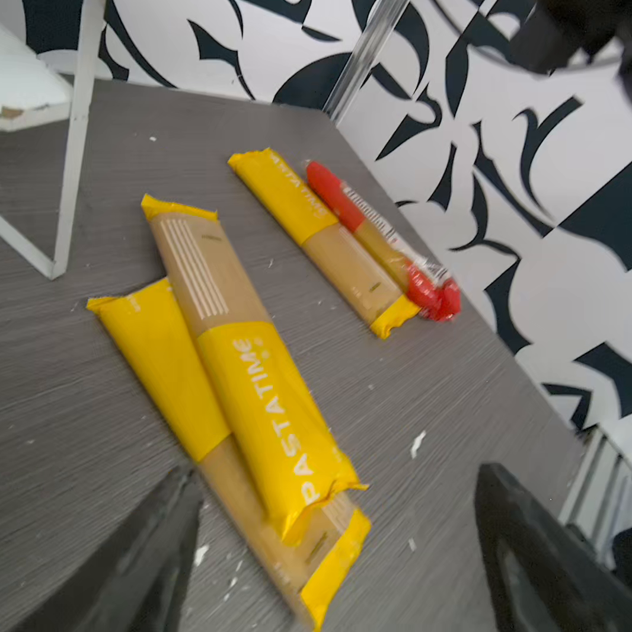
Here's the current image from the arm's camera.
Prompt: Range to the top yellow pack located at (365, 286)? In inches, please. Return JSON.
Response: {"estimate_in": 19.6}

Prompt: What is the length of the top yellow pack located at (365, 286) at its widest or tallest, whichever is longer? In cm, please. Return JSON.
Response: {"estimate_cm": 29.7}

